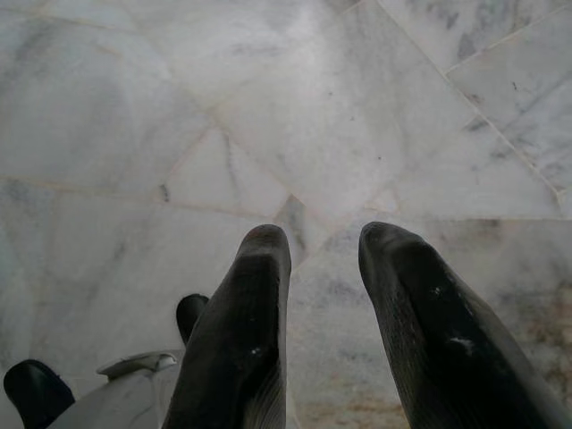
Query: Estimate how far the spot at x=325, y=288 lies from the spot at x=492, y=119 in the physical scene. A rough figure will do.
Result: Around 48 centimetres.
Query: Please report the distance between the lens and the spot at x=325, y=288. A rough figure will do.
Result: The camera is 66 centimetres from the spot at x=325, y=288.
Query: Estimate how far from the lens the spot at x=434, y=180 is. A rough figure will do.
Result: Estimated at 70 centimetres.
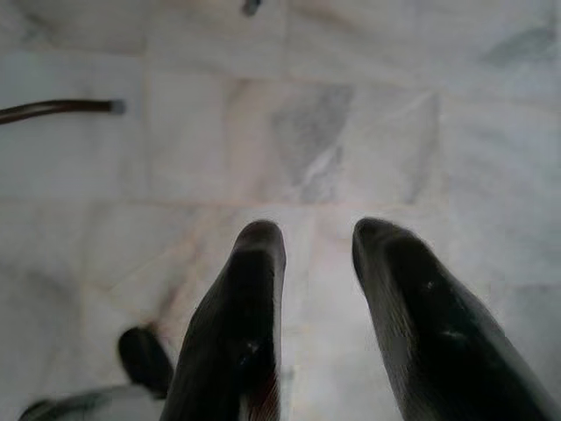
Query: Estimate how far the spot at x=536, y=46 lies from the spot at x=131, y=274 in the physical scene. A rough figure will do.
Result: Around 102 centimetres.
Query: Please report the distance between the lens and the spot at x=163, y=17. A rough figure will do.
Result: The camera is 81 centimetres from the spot at x=163, y=17.
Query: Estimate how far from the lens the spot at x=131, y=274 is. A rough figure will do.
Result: Estimated at 64 centimetres.
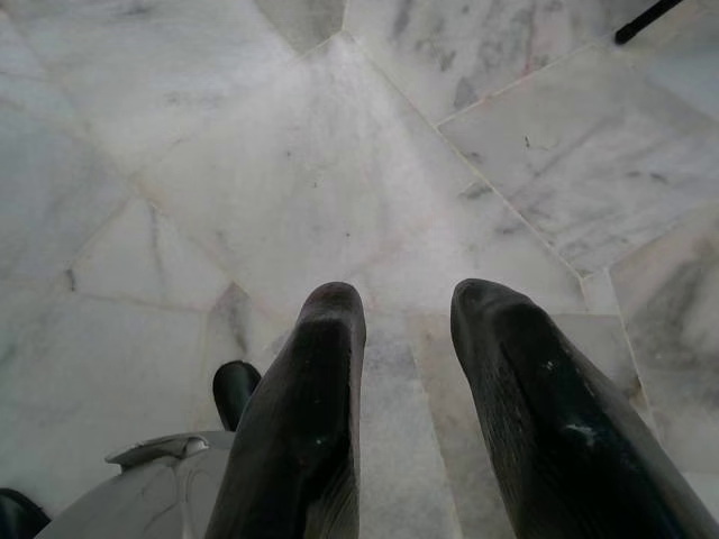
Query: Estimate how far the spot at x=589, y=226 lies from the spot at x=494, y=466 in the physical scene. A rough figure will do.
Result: Around 72 centimetres.
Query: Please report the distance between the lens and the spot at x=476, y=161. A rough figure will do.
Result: The camera is 72 centimetres from the spot at x=476, y=161.
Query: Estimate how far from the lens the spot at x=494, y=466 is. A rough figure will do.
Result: Estimated at 8 centimetres.
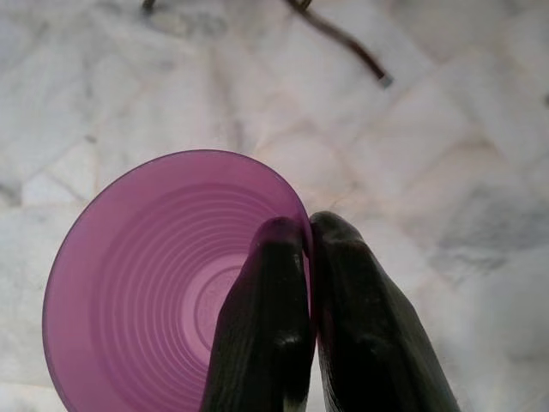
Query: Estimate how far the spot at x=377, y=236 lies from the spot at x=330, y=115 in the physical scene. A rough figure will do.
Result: Around 29 centimetres.
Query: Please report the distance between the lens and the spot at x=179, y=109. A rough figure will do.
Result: The camera is 83 centimetres from the spot at x=179, y=109.
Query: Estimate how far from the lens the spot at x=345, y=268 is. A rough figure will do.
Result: Estimated at 7 centimetres.
